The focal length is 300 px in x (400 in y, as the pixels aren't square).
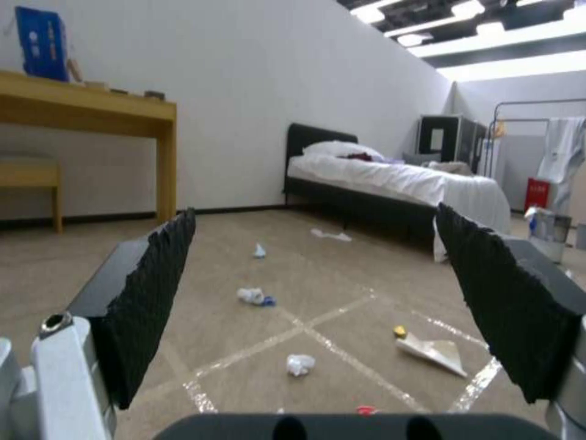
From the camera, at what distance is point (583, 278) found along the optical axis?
2.335m

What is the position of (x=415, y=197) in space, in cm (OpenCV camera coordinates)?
(104.8, -14.9, 254.1)

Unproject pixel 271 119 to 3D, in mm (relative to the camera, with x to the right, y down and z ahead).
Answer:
(-254, -906, 3535)

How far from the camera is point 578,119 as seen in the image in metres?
3.554

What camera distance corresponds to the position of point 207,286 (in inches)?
62.84

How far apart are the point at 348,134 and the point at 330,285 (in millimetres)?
3040

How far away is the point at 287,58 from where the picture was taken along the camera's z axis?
357.8cm

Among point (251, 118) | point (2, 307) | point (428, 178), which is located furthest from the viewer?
point (251, 118)

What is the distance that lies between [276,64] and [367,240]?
1894 millimetres

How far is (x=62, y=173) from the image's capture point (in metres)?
2.294

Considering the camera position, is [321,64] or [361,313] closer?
[361,313]

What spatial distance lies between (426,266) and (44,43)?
2870mm

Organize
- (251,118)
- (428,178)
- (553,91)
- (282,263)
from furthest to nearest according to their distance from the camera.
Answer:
(553,91) > (251,118) > (428,178) > (282,263)

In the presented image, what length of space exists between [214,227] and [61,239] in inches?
43.93

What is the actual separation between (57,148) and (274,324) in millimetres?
2102

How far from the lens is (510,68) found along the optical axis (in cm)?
602.5

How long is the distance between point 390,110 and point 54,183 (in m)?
4.781

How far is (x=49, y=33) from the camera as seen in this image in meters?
1.883

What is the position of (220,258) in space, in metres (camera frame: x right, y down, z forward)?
(-0.498, 0.190, 2.021)

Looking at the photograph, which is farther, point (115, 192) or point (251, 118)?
point (251, 118)

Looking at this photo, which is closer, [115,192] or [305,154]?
[115,192]

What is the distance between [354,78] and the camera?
14.585 feet

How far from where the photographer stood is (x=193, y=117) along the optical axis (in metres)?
2.901
